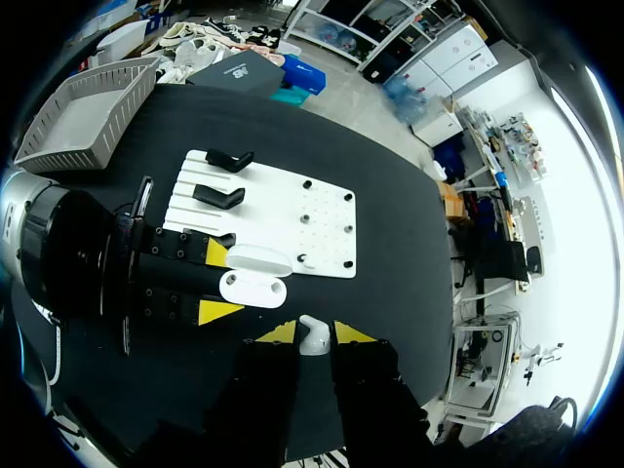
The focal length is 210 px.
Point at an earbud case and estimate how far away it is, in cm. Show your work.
Pixel: (252, 286)
Opposite edges: (230, 270), (284, 284)
Apparent span = sqrt((284 - 230)^2 + (284 - 270)^2) = 56 px
Actual span ≈ 4.1 cm
Distance from the camera = focal length * actual span / apparent span = 210 * 4.1 / 56 = 15.4 cm
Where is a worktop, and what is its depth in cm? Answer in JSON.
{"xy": [390, 263], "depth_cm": 39.1}
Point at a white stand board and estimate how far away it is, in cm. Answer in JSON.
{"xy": [322, 219], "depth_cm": 32.8}
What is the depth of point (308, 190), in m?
0.328
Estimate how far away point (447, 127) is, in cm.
190.4
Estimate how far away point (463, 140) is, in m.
2.275
